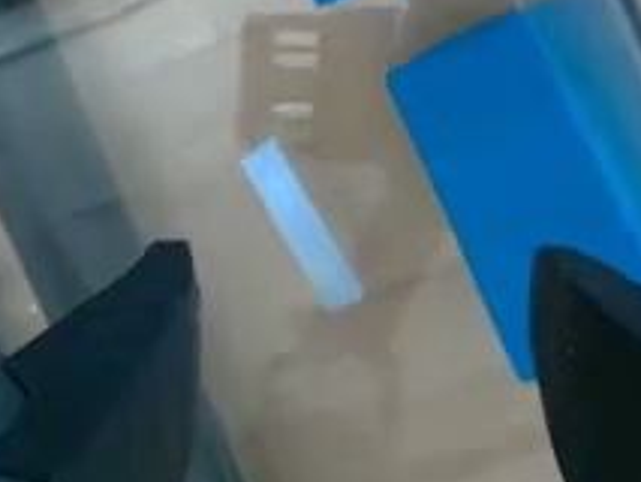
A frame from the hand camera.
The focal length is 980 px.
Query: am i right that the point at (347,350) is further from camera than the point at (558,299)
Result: Yes
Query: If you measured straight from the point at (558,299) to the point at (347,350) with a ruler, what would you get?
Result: As the crow flies, the point at (558,299) to the point at (347,350) is 5.6 inches.
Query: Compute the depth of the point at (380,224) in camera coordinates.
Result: The point at (380,224) sits 8.9 inches from the camera.
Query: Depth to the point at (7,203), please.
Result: The z-distance from the camera to the point at (7,203) is 9.4 inches.
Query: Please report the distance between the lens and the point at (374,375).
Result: The photo places the point at (374,375) at a depth of 9.4 inches.
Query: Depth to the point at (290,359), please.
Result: Seen from the camera, the point at (290,359) lies at a depth of 9.6 inches.
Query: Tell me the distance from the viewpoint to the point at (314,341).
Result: From the lens, the point at (314,341) is about 9.5 inches away.
